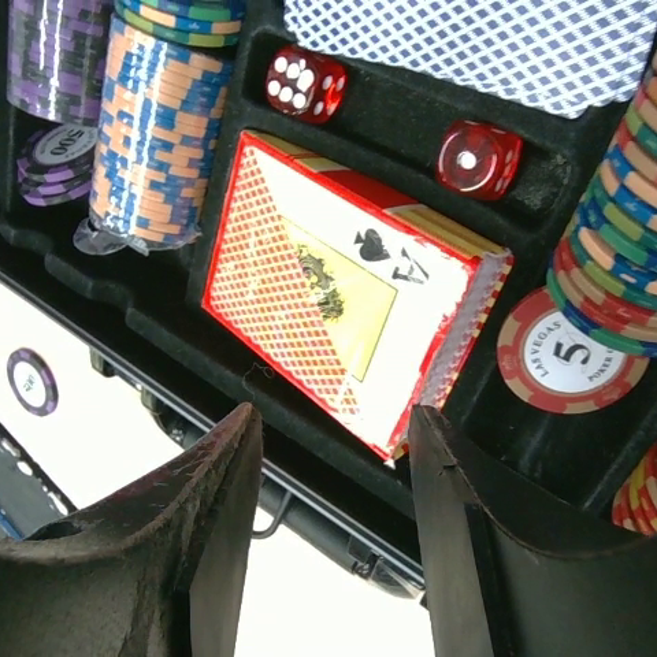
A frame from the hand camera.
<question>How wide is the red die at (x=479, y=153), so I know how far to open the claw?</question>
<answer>Probably around 0.8 inches.</answer>
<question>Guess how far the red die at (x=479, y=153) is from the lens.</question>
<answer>The red die at (x=479, y=153) sits about 6.0 inches away.</answer>
